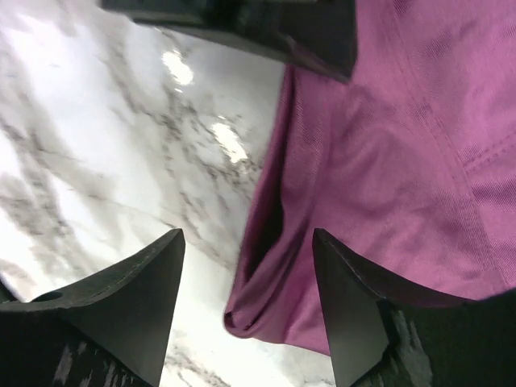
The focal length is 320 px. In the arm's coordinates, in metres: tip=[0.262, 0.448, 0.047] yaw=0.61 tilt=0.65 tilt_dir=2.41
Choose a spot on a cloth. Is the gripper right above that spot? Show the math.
Cloth: at (395, 160)
Going straight down, the gripper lands at: (257, 220)
Offset right in the picture ~ 0.070 m
Offset up in the picture ~ 0.033 m
Picture right, in the arm's axes = (cos(yaw), sin(yaw)) = (cos(0.61), sin(0.61)) = (0.820, 0.573)
Picture up, in the arm's axes = (-sin(yaw), cos(yaw)) = (-0.573, 0.820)
Move = offset right * picture right + offset up * picture up = 0.070 * (0.820, 0.573) + 0.033 * (-0.573, 0.820) = (0.038, 0.067) m
New position = tip + move = (0.262, 0.448) + (0.038, 0.067) = (0.300, 0.515) m
Distance to move = sqrt(0.038**2 + 0.067**2) = 0.077 m
Lined up (within 0.02 m)? 0.077 >= 0.02, so no
